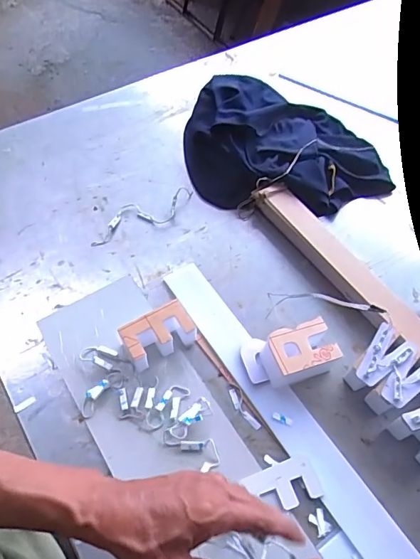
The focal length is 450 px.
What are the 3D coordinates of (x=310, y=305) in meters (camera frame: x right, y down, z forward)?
(0.133, 0.034, 0.593)

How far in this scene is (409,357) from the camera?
1.727 feet

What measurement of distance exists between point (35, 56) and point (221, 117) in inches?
75.70

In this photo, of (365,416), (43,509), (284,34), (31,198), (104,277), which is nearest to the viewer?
(43,509)

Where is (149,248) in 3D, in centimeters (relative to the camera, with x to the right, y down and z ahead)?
(-8.8, -4.5, 65.4)

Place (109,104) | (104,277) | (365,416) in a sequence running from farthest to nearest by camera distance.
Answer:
(109,104), (104,277), (365,416)

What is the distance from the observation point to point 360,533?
1.502 feet

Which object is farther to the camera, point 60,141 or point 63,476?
point 60,141

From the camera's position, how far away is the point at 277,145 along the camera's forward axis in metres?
0.718

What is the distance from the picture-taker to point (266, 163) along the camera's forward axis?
70.1 cm

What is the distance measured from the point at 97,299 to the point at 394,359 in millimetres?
379

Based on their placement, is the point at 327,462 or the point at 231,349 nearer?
the point at 327,462

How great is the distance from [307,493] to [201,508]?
0.191 meters

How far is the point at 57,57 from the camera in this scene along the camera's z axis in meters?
2.258

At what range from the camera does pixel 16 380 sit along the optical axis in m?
0.544

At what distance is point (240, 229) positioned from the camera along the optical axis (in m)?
0.683

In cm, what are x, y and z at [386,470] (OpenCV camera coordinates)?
(19.7, 21.3, 50.0)

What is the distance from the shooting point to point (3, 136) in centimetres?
75.8

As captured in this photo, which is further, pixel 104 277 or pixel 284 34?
pixel 284 34

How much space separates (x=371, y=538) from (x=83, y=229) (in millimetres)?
529

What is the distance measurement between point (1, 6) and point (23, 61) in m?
0.411

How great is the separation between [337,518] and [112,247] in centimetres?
44.3

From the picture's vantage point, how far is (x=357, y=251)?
2.226 ft
